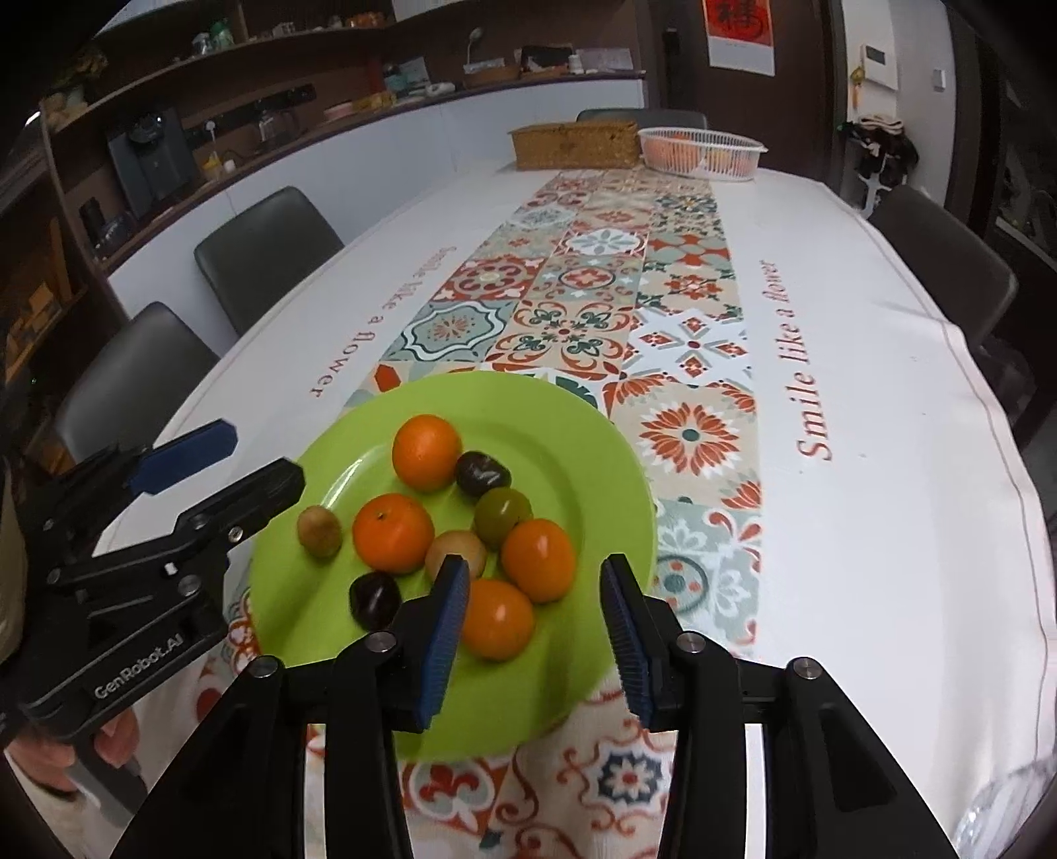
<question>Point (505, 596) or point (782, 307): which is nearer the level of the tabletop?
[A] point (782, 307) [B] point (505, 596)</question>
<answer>A</answer>
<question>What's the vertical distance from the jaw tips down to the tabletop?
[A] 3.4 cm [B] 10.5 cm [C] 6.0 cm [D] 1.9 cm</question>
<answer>C</answer>
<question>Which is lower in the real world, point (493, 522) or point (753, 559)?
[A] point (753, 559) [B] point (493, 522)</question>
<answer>A</answer>
